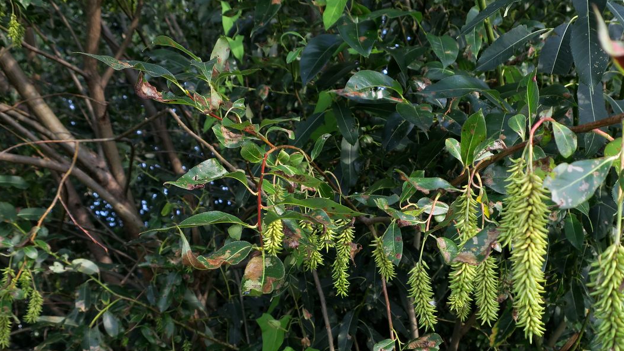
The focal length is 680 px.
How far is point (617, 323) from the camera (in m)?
0.243
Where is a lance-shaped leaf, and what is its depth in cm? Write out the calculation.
Pixel: (577, 181)
Opposite edges: (551, 195), (613, 160)
Size in pixels = √((613 - 551)² + (195 - 160)²) = 71 px
Actual size ≈ 2.5 cm
Distance from the camera = focal length · actual size / size in pixels = 680 · 2.5 / 71 = 23.9 cm
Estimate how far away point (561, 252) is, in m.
0.539
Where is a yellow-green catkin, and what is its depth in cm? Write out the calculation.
Pixel: (526, 245)
Opposite edges: (522, 159), (530, 340)
Size in pixels = √((530 - 522)² + (340 - 159)²) = 181 px
Actual size ≈ 6.9 cm
Distance from the camera = focal length · actual size / size in pixels = 680 · 6.9 / 181 = 25.9 cm
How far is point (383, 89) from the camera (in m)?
0.413
